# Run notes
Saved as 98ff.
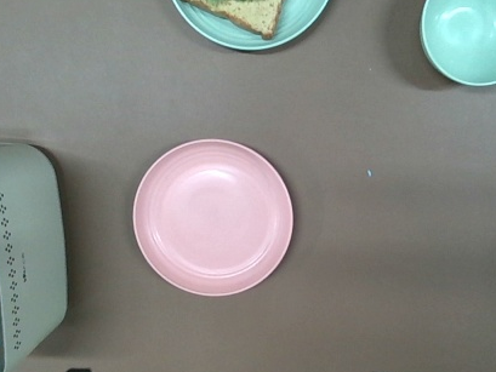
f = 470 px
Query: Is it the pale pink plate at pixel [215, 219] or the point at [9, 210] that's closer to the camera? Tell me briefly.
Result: Closer: the point at [9, 210]
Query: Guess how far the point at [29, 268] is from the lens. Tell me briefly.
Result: Around 514 mm.
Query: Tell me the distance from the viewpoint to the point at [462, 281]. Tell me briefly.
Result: The depth is 601 mm.
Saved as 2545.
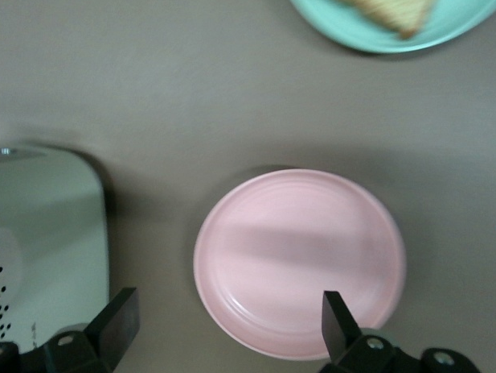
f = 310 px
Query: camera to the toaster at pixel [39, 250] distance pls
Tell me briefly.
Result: Estimated at 224 mm.
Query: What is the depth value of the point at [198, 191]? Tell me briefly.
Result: Around 316 mm.
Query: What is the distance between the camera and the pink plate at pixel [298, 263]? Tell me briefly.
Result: I'd estimate 319 mm.
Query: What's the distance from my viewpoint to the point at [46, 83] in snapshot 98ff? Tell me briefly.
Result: Close to 593 mm.
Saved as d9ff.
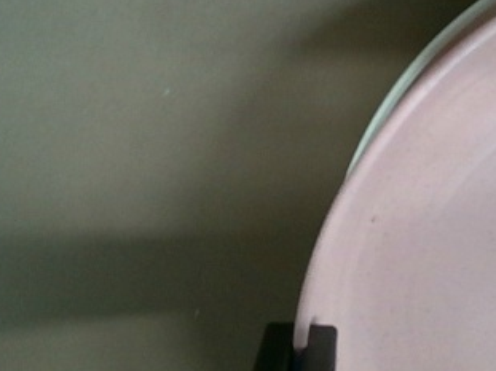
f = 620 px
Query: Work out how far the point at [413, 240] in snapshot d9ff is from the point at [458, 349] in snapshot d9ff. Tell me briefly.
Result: Roughly 46 mm in a straight line.
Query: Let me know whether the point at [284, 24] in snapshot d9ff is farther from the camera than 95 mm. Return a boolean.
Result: true
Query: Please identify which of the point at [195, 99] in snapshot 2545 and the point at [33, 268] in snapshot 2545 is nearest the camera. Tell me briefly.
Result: The point at [33, 268] in snapshot 2545 sits closer.
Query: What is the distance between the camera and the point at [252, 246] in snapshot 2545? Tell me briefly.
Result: I'd estimate 319 mm.
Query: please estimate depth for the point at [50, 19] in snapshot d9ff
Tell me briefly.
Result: It's about 175 mm away.
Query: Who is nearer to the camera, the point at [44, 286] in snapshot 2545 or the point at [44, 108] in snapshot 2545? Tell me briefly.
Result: Should be the point at [44, 286] in snapshot 2545.
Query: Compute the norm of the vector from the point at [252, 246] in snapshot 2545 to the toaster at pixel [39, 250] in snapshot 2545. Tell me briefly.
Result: 182 mm
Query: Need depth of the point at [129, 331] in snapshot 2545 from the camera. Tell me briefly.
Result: Around 138 mm.
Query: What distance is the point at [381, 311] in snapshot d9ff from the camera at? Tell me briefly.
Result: It's about 184 mm away.
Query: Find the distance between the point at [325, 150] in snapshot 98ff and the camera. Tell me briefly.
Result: Around 589 mm.
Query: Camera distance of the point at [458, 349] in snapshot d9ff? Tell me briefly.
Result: 199 mm, roughly.
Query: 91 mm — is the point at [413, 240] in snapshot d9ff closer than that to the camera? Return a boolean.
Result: false
